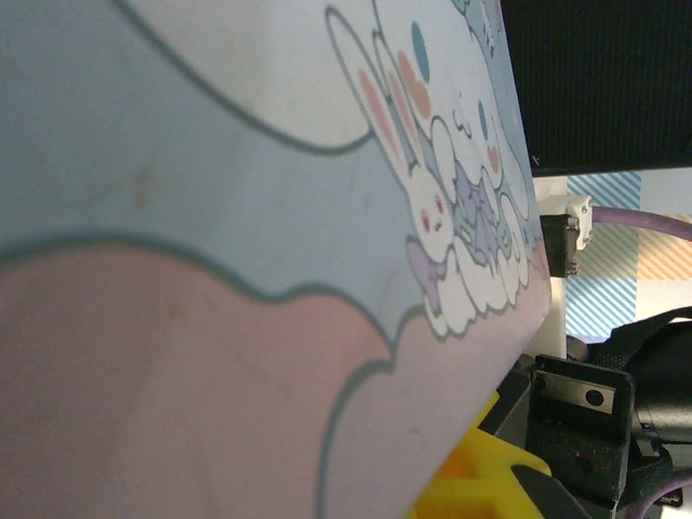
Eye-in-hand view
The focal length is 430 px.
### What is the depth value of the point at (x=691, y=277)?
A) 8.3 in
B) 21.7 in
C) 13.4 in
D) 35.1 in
B

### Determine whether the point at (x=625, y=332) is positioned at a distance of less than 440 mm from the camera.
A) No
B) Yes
B

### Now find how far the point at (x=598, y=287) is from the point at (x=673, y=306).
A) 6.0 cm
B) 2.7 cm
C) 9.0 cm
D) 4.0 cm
C

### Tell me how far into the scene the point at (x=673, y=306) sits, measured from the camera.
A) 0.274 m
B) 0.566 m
B

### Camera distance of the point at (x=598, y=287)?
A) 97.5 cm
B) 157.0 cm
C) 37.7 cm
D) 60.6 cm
D

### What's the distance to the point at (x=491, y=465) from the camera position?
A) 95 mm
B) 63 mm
B

